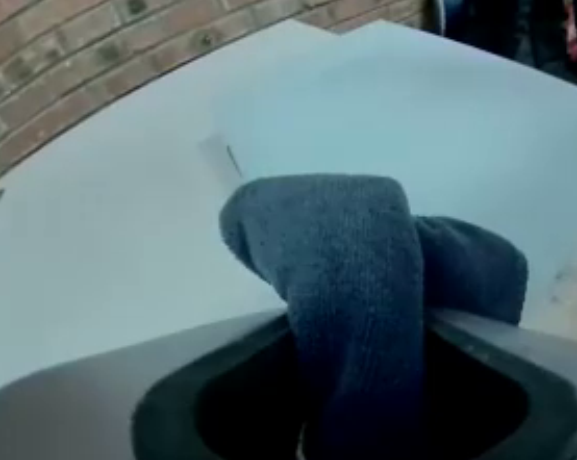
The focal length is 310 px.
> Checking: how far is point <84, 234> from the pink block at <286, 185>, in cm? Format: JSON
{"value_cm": null}
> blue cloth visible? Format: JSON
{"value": true}
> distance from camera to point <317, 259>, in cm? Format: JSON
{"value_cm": 9.6}
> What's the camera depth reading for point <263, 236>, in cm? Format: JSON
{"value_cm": 10.9}
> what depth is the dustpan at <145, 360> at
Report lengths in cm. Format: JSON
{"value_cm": null}
